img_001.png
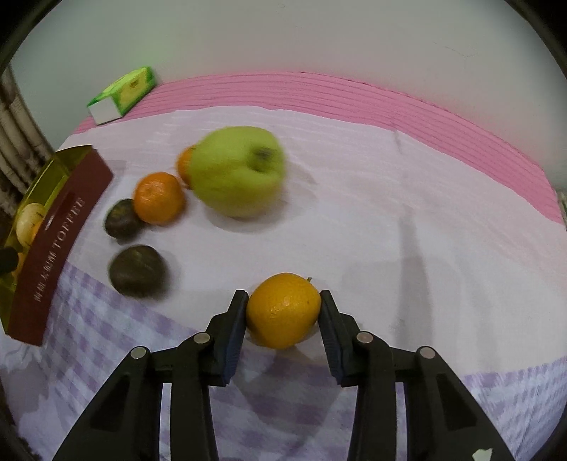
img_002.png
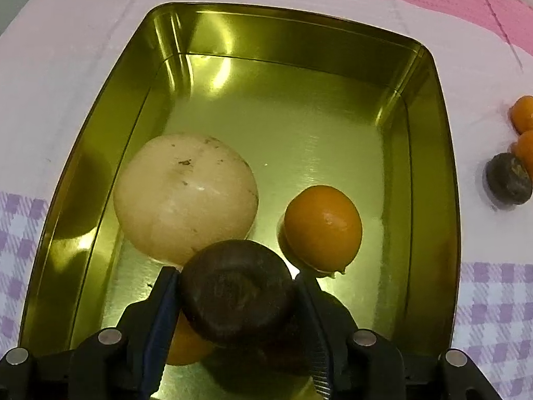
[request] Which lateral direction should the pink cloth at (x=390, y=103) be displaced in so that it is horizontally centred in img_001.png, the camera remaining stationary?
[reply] left
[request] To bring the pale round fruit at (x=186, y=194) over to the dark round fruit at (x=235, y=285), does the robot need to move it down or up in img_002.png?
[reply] down
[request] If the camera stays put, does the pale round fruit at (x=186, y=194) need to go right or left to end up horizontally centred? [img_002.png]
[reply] right
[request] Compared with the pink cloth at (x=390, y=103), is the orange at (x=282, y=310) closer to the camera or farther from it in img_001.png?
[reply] closer
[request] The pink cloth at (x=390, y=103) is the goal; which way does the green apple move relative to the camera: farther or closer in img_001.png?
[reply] farther
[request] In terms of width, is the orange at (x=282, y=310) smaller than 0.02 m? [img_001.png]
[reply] no
